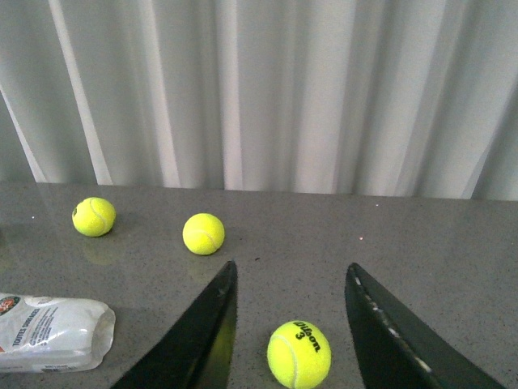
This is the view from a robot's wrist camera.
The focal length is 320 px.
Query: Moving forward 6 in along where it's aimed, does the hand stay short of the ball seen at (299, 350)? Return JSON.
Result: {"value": false}
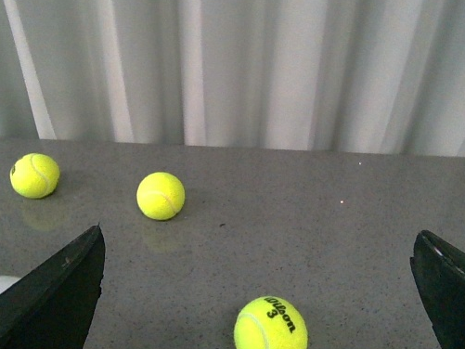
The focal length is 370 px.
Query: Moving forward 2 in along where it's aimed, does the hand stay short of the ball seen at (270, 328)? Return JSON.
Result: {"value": true}
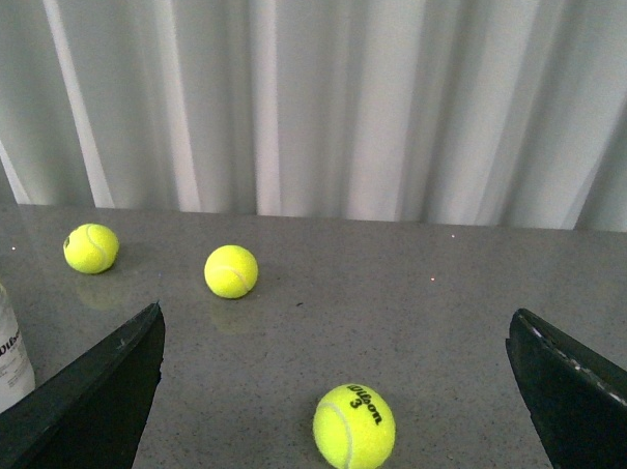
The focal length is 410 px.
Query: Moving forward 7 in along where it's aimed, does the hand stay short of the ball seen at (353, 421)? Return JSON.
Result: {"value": false}
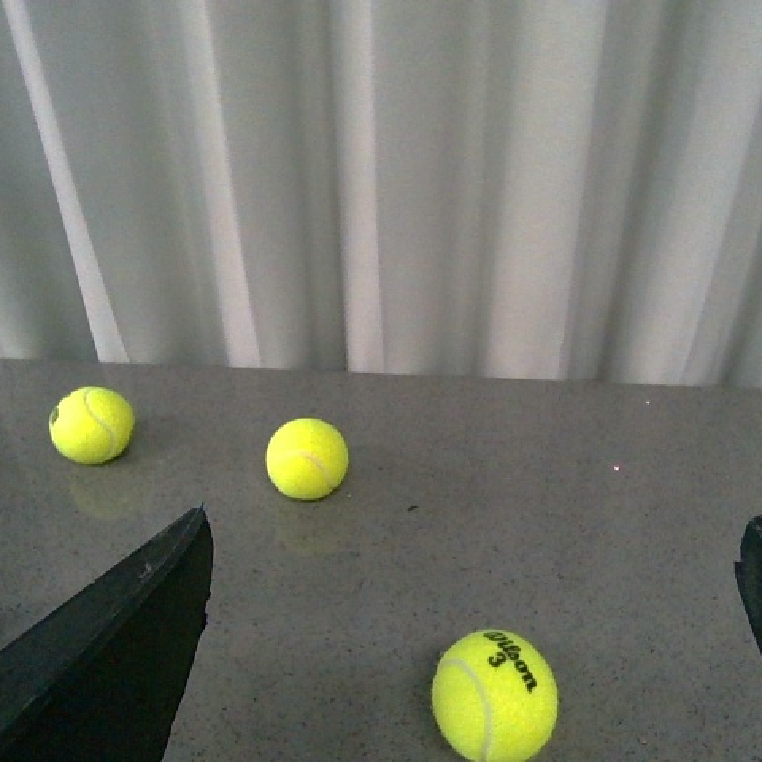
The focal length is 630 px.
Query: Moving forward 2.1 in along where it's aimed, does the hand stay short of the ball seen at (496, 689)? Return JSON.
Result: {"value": true}
